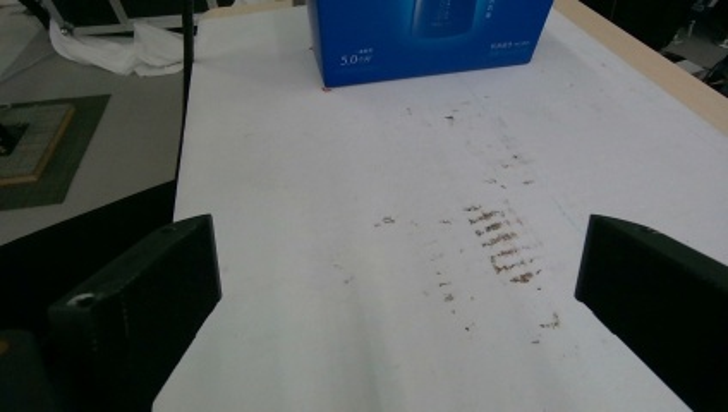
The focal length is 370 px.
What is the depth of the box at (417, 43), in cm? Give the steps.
True span ≈ 24.7 cm
Edge pixels: (315, 43), (536, 43)
Apparent span = 536 − 315 = 221 px
Distance = focal length × true span ÷ apparent span = 370 × 24.7 ÷ 221 = 41.4 cm
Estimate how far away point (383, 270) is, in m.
0.261
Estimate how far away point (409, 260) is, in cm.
26.6
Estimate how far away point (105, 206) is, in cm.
49.1
